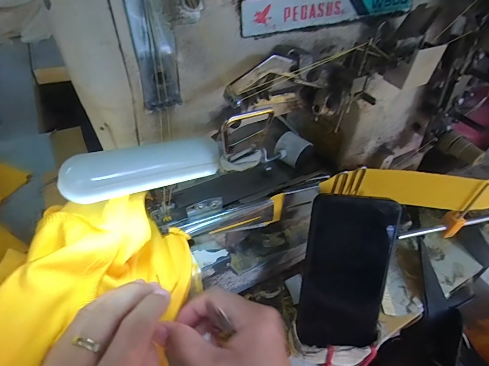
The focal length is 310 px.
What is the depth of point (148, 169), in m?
0.162
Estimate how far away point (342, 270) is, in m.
0.295
